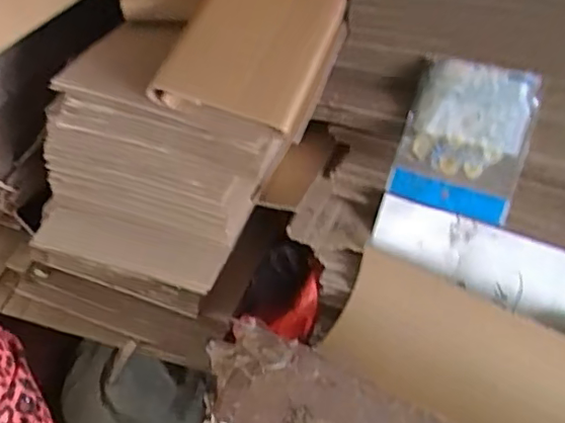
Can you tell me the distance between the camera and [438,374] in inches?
28.01

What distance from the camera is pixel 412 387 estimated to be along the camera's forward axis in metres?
0.724

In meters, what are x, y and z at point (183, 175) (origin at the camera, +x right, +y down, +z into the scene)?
(-0.123, -0.045, 0.721)

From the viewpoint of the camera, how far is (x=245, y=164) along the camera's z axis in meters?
0.657

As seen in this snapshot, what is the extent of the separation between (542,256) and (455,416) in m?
0.218

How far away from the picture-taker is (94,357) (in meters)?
1.129

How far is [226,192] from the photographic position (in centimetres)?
71.2

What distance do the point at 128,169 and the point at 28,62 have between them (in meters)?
0.250

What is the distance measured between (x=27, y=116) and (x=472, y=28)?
2.189 ft

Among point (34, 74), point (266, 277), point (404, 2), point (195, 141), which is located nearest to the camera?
point (404, 2)

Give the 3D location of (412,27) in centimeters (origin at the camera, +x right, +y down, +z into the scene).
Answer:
(13.7, -19.3, 60.8)

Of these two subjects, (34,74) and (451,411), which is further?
(34,74)

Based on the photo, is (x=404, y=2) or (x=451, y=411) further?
(x=451, y=411)

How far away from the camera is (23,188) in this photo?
0.970 meters

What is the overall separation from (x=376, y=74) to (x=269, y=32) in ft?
0.446

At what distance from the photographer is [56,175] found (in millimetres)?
818

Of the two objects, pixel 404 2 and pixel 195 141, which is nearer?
pixel 404 2

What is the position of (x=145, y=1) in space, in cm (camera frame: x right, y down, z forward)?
(-17.5, -26.8, 73.8)

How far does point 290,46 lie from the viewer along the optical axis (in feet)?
2.289

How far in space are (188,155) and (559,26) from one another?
0.414 m

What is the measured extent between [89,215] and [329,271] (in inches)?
14.10

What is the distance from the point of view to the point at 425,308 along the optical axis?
0.720 m

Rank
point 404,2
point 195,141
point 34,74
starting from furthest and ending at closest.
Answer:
point 34,74, point 195,141, point 404,2
